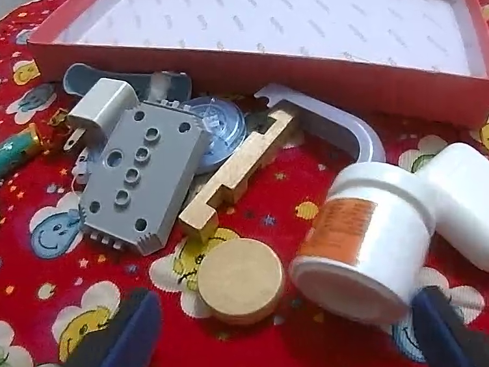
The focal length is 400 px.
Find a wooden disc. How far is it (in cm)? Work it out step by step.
Pixel: (240, 281)
Opposite edges: (221, 321), (261, 241)
Size in pixels = sqrt((261 - 221)^2 + (321 - 241)^2) = 89 px
True size: about 3.2 cm
Depth = focal length * true size / size in pixels = 400 * 3.2 / 89 = 14.4 cm
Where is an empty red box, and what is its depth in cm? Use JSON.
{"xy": [474, 25], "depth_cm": 22.2}
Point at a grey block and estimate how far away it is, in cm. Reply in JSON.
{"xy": [140, 184], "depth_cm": 15.6}
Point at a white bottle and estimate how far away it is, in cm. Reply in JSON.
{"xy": [367, 242], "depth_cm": 11.2}
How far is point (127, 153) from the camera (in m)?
0.161
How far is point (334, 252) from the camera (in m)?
0.112
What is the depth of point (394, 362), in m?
0.127
